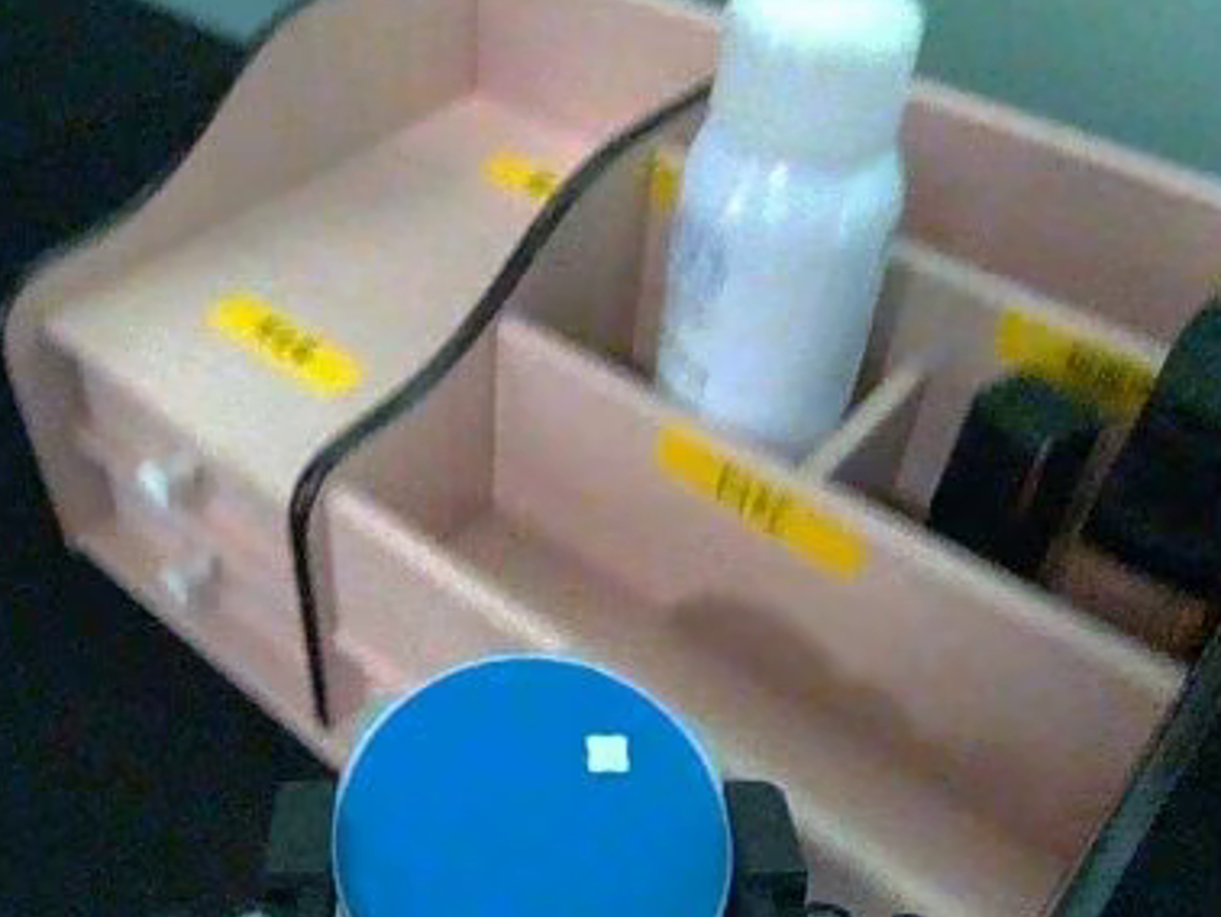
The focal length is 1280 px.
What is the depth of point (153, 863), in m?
0.311
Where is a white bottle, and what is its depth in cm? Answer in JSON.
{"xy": [789, 201], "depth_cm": 23.7}
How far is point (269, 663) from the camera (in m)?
0.348
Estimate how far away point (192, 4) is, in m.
0.673
